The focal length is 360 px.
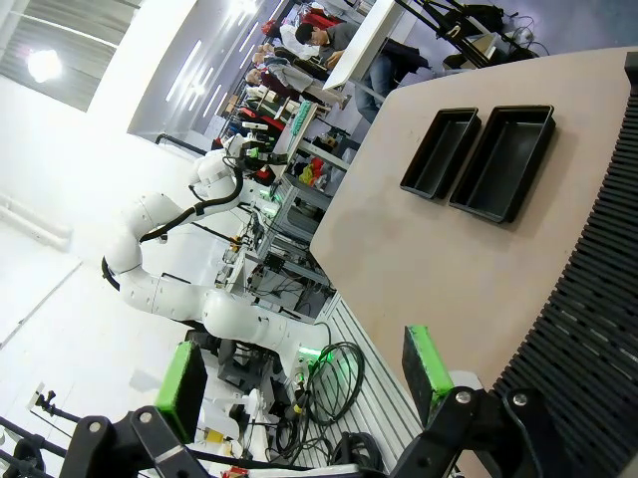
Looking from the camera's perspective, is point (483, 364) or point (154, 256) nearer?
point (483, 364)

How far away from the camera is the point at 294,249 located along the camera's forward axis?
295.4 centimetres

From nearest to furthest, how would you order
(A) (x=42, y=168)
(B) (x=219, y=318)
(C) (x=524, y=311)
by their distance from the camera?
(C) (x=524, y=311)
(B) (x=219, y=318)
(A) (x=42, y=168)

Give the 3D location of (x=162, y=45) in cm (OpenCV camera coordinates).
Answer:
(-171.3, -219.4, 326.7)

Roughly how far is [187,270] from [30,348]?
1611 millimetres

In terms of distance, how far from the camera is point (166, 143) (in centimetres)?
418.9

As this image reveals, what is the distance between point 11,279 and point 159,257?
1.736m

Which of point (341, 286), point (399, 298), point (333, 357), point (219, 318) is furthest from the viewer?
point (333, 357)

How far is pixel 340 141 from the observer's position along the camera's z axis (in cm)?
330.1

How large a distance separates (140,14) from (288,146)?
2.581 metres

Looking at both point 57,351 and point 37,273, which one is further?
point 37,273

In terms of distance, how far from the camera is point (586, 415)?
23.3 cm

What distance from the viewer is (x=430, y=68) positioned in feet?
8.807

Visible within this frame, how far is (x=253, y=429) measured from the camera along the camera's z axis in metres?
1.161

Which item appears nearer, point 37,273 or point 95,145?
point 37,273

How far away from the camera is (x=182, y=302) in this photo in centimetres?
100.4

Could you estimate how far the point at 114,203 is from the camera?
368.8 cm

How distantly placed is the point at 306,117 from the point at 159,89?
101.34 inches

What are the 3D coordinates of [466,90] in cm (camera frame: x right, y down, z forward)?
(31.4, -33.5, 68.4)

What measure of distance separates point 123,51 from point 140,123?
936 mm

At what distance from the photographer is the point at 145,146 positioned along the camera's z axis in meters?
3.630

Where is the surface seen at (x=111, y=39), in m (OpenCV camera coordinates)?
(-2.337, -2.317, 3.099)

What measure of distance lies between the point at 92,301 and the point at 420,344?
4.024 meters
